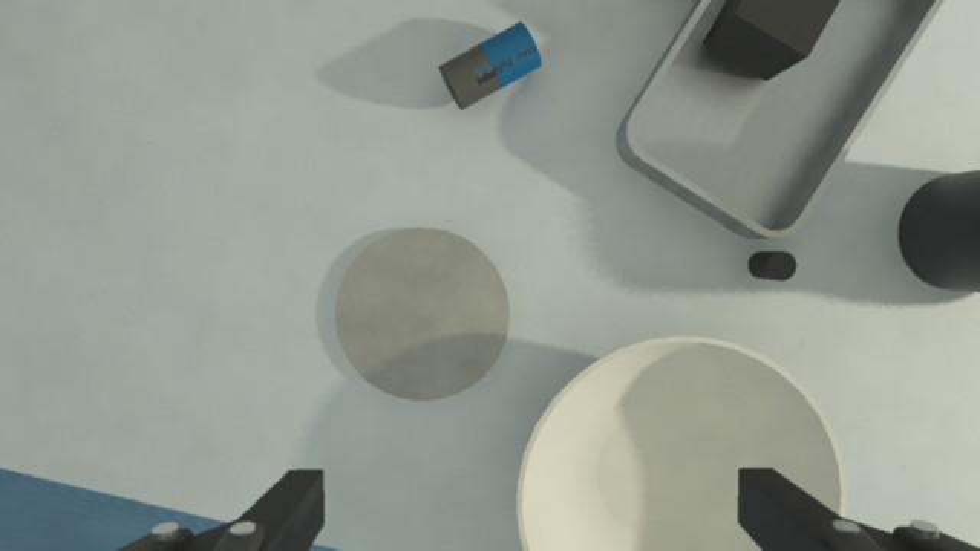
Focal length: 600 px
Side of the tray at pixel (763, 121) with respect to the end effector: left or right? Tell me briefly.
Looks like right.
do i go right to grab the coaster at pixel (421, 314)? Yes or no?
no
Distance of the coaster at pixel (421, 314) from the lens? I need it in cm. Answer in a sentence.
It's 33.8 centimetres away.
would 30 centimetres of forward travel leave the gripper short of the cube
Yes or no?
no
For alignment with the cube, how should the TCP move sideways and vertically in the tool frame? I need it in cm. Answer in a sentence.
That's 12.7 centimetres right and 16.8 centimetres up.
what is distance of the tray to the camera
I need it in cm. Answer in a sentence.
Its depth is about 33.9 centimetres.
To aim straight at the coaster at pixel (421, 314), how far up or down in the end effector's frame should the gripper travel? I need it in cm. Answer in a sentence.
You need 2.3 centimetres up.
